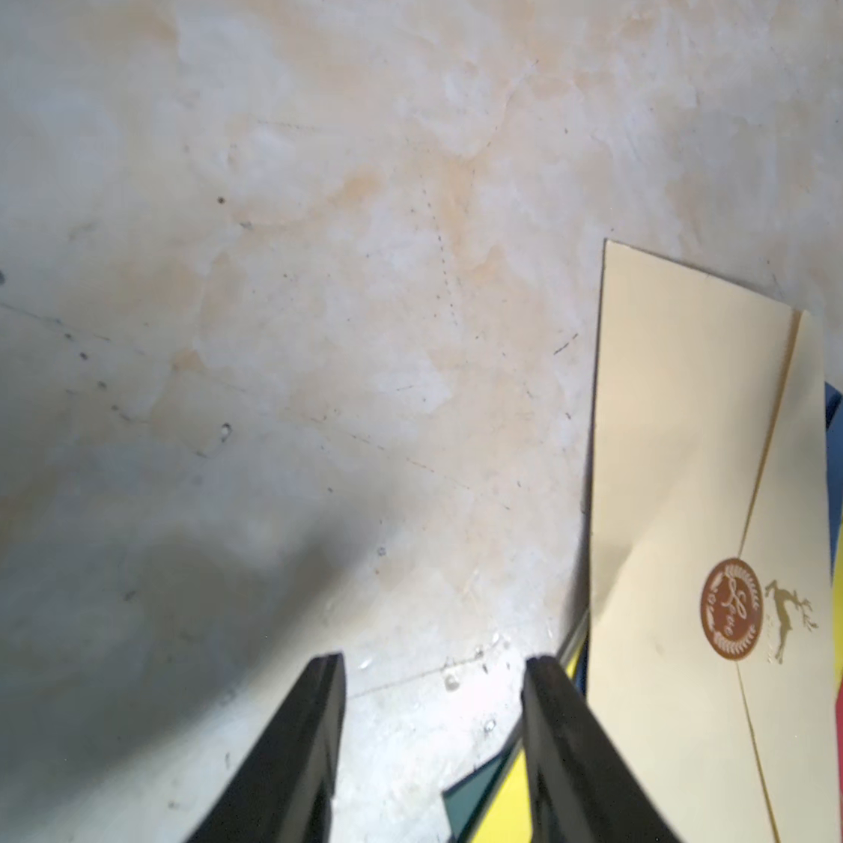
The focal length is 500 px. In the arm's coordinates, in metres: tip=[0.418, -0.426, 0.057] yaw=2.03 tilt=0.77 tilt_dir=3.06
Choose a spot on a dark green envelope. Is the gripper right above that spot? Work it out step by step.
Dark green envelope: at (485, 789)
Spot straight below the gripper: (376, 632)
Offset right in the picture ≈ 0.033 m
Offset up in the picture ≈ -0.042 m
Picture right, in the arm's axes = (cos(yaw), sin(yaw)) = (cos(2.03), sin(2.03)) = (-0.443, 0.896)
Picture up, in the arm's axes = (-sin(yaw), cos(yaw)) = (-0.896, -0.443)
Move = offset right * picture right + offset up * picture up = 0.033 * (-0.443, 0.896) + (-0.042) * (-0.896, -0.443) = (0.023, 0.048) m
Target = tip + move = (0.418, -0.426) + (0.023, 0.048) = (0.441, -0.378) m
Length of the move = sqrt(0.023^2 + 0.048^2) = 0.053 m
Lined up (within 0.02 m)? 0.053 >= 0.02, so no
